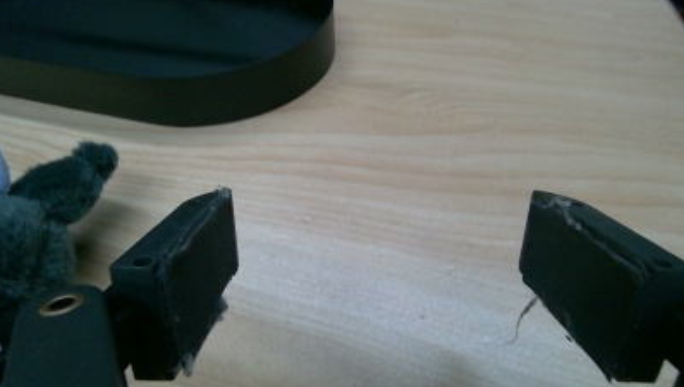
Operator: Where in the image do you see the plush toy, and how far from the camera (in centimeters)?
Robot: (36,224), 11.2 centimetres
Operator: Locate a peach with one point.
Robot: Not found.
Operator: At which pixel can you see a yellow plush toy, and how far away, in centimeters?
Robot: Can't see any yellow plush toy.
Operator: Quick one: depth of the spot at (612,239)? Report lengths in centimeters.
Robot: 6.8 centimetres.
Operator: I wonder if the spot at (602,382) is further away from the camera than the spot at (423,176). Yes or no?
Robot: No.
